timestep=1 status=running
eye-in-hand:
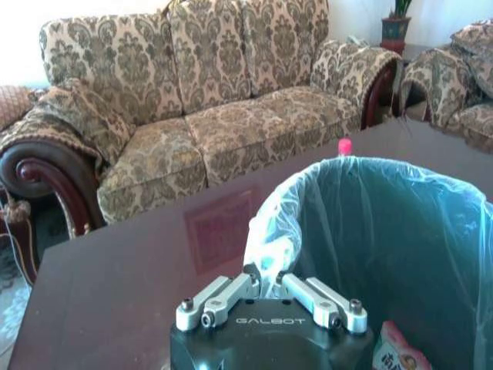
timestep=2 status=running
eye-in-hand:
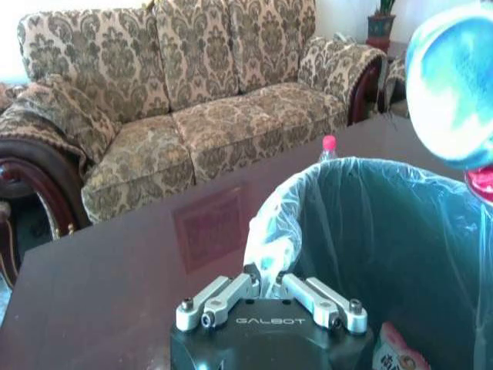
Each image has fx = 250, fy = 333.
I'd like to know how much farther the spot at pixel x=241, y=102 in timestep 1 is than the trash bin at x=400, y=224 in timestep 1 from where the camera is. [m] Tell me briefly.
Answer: By about 1.56 meters.
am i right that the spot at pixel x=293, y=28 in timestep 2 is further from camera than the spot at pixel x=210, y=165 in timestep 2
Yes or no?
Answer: yes
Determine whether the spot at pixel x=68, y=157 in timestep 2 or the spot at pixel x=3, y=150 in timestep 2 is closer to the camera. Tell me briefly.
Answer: I'd say the spot at pixel x=3, y=150 in timestep 2.
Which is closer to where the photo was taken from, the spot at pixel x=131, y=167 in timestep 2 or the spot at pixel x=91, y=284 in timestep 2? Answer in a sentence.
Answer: The spot at pixel x=91, y=284 in timestep 2 is nearer the lens.
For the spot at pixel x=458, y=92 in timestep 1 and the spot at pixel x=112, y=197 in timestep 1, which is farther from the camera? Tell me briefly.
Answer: Probably the spot at pixel x=458, y=92 in timestep 1.
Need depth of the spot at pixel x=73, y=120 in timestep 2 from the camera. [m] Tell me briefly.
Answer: Depth: 1.23 meters.
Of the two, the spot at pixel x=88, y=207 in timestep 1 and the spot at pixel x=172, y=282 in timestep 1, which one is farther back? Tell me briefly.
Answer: I'd go with the spot at pixel x=88, y=207 in timestep 1.
